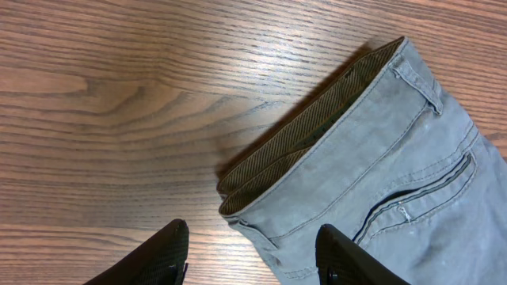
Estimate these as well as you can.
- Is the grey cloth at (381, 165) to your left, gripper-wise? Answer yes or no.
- No
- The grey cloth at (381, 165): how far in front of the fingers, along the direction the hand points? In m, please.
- About 0.106 meters
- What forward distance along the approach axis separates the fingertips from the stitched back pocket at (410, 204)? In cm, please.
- About 12.0 centimeters
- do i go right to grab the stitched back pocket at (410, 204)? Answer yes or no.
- Yes
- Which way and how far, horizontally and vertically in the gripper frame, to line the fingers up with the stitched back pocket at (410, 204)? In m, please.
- 0.147 meters to the right, 0.085 meters down
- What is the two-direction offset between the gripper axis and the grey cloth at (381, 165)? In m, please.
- 0.102 meters to the right, 0.034 meters down
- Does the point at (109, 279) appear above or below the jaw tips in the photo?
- Below
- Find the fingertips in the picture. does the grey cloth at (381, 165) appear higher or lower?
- Higher
